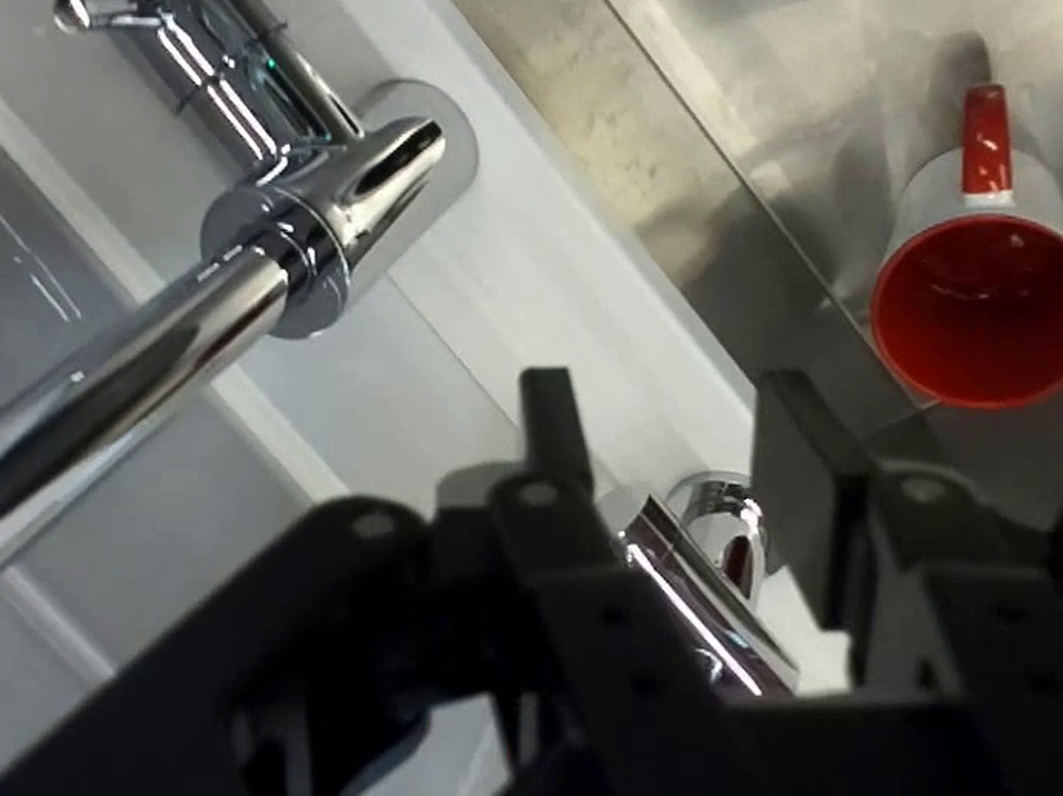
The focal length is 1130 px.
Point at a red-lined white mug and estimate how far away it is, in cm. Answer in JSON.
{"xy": [988, 307], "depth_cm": 51.7}
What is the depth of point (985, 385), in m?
0.482
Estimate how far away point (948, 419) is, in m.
0.588
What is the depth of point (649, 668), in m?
0.091
